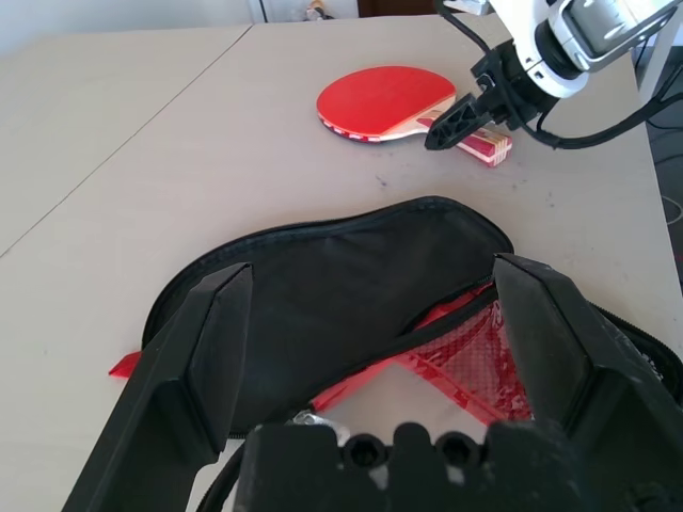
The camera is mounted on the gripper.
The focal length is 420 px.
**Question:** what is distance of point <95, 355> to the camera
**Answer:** 0.318 m.

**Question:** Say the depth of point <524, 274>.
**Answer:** 0.103 m.

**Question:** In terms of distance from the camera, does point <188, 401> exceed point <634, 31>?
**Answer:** No.

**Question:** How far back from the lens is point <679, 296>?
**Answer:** 0.283 m.

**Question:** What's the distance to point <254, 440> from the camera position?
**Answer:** 0.064 m.

